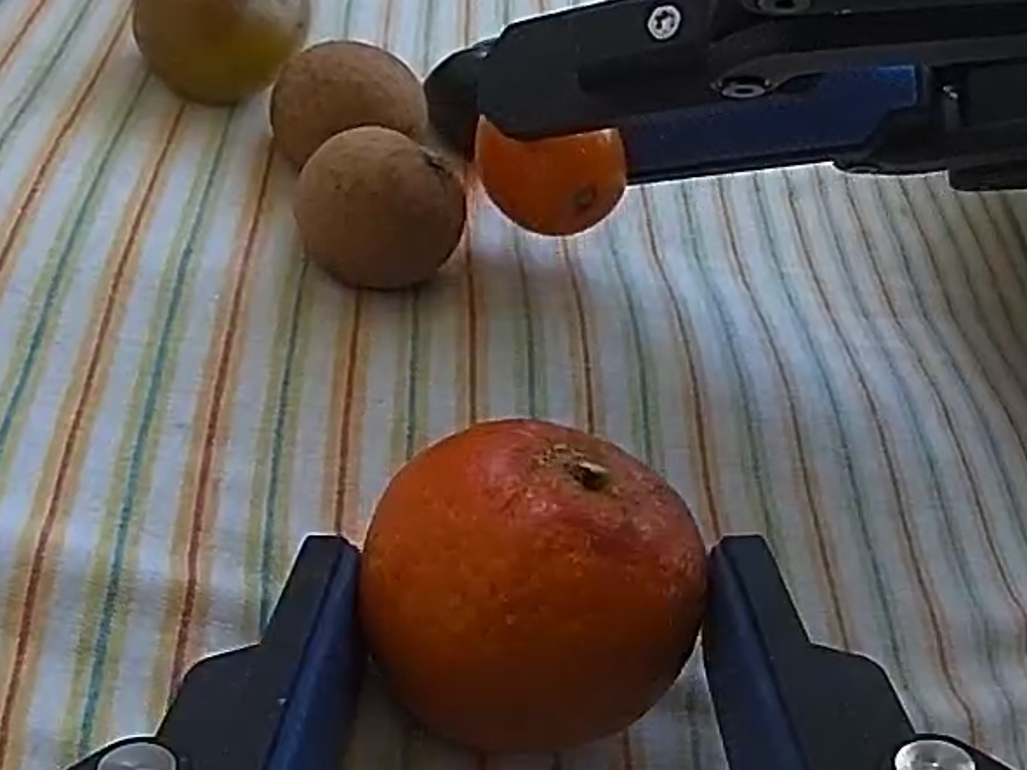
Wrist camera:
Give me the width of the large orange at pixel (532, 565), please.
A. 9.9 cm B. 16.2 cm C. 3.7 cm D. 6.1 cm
C.
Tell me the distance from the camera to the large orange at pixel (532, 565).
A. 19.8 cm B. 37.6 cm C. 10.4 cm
C.
